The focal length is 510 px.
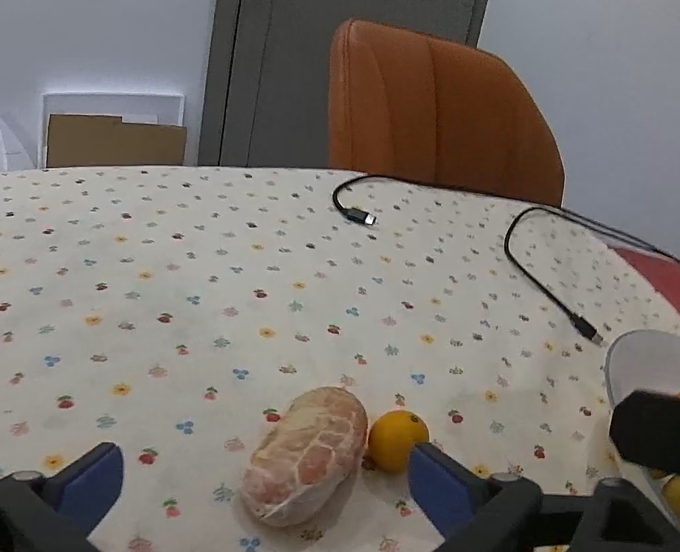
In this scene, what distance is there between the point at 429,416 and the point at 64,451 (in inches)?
6.33

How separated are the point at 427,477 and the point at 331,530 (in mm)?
61

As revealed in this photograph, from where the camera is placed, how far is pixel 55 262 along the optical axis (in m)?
0.26

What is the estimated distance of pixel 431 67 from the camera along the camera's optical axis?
652mm

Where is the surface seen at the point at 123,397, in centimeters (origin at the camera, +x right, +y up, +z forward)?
(-9.1, -5.0, 19.3)

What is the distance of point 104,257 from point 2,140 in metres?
1.29

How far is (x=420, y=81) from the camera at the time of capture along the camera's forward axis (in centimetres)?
62.9

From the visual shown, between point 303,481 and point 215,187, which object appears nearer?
point 303,481

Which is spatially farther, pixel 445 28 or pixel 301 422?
pixel 445 28

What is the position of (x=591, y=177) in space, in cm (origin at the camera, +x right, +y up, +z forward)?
(64.7, 26.4, 116.0)

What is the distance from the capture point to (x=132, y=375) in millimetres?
205

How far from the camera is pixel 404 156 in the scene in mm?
610

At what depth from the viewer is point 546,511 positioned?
0.09m

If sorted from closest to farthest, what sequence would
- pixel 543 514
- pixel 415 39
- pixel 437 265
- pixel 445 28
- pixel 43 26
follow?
pixel 543 514
pixel 437 265
pixel 415 39
pixel 43 26
pixel 445 28

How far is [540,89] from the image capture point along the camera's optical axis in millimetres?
1331

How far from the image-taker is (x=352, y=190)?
1.462 ft

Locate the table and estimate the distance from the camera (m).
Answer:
[139, 299], 0.251 m

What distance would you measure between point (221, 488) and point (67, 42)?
1.55 metres
